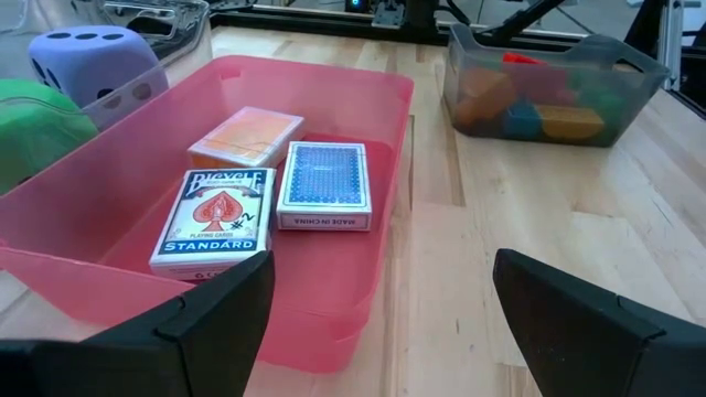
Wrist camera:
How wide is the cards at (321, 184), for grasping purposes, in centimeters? 6.5 centimeters
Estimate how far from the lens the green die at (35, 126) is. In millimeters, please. 197 millimeters
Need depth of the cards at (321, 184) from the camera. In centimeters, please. 26.9 centimeters
